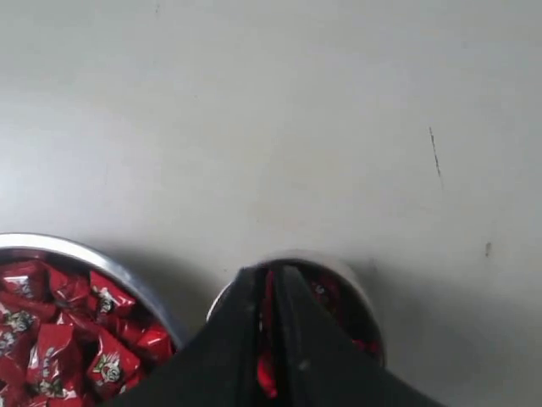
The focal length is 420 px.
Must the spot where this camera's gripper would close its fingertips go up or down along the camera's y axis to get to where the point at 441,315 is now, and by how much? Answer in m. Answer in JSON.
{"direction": "down", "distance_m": 0.034}

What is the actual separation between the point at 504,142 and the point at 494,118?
1.4cm

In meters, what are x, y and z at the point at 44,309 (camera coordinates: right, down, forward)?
(-0.125, 0.069, 0.234)

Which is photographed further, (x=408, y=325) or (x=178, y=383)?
(x=408, y=325)

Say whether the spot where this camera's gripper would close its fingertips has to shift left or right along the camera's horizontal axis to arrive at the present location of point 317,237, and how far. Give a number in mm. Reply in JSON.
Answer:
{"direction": "right", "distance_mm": 27}

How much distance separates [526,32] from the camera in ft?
0.755

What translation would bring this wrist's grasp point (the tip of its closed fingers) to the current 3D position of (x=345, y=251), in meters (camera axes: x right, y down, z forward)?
(0.042, 0.004, 0.108)

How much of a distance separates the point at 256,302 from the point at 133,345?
0.500 feet

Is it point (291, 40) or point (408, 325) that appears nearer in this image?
point (408, 325)

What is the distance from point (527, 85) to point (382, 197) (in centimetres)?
9.7

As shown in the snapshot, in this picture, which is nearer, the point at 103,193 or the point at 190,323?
the point at 190,323

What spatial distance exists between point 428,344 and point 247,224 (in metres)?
0.113

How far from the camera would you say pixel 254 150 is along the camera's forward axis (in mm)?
246

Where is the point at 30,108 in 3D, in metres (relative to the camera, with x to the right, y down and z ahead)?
(-0.156, -0.050, 0.275)

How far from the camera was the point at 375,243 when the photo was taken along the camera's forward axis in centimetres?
22.6

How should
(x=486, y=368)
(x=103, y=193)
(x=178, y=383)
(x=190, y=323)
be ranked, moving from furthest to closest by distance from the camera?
(x=103, y=193)
(x=190, y=323)
(x=486, y=368)
(x=178, y=383)

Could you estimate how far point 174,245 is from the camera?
0.802ft

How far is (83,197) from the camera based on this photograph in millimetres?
259

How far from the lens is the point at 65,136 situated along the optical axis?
0.268 metres

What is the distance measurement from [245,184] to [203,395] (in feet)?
0.608

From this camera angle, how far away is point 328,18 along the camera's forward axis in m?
0.251

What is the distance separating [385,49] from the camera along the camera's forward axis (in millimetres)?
242

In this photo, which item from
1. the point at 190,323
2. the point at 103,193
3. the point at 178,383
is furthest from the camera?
the point at 103,193

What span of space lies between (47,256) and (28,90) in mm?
123

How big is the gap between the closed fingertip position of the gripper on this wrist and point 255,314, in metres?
0.031

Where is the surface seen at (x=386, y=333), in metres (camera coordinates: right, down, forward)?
(0.060, 0.077, 0.218)

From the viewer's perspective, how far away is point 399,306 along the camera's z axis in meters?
0.219
